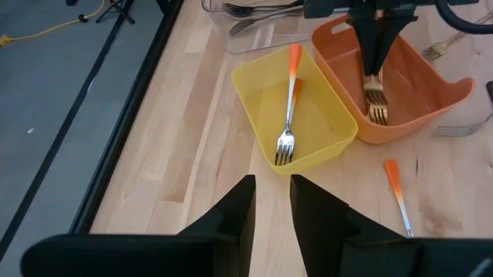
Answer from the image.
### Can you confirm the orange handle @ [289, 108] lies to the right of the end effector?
Yes.

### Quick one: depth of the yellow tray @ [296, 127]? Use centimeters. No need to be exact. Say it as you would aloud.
Forty-one centimetres.

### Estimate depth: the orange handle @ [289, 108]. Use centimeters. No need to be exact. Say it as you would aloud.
Thirty-eight centimetres.

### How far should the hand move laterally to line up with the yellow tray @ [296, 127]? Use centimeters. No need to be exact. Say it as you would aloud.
Seven centimetres right.

